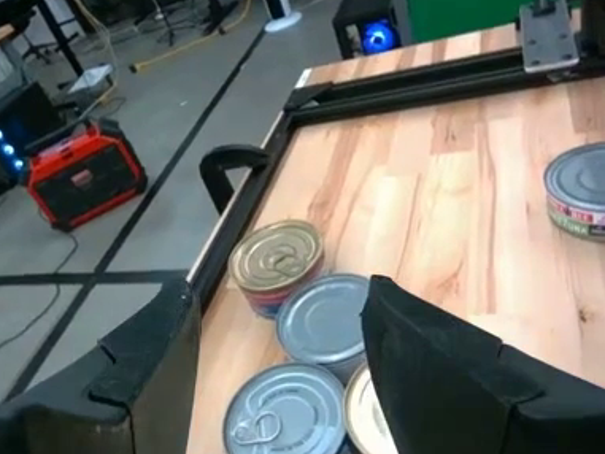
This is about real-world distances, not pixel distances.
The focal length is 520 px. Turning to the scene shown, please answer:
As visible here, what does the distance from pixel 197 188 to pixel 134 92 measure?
1.827 metres

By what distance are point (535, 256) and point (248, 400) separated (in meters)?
0.248

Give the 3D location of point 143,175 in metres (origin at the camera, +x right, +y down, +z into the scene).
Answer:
(-0.823, -0.267, 2.573)

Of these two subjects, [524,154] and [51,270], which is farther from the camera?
[51,270]

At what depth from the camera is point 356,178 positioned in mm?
582

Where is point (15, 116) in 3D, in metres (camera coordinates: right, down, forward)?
(-1.799, -0.693, 2.990)

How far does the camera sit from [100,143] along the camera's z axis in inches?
92.36

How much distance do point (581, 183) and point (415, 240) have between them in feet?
0.439

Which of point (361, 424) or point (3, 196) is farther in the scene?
point (3, 196)

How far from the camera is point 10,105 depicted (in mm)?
2968

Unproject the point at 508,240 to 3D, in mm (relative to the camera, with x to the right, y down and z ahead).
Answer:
(167, 11, 447)

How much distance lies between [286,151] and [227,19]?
4.303 meters

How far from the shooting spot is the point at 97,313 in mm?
1926

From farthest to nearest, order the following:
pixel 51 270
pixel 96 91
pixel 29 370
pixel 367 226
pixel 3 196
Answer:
pixel 96 91 > pixel 3 196 > pixel 51 270 > pixel 29 370 > pixel 367 226

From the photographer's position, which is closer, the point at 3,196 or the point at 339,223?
the point at 339,223

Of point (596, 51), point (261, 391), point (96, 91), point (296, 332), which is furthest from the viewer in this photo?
point (96, 91)

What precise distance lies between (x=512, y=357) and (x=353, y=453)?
28.0 cm

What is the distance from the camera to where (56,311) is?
2005mm

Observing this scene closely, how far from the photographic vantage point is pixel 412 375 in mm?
85

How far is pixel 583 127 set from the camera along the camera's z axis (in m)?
0.530

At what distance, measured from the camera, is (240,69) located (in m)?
3.463

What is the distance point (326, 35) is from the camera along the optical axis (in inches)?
134.96

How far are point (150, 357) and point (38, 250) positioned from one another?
2734mm
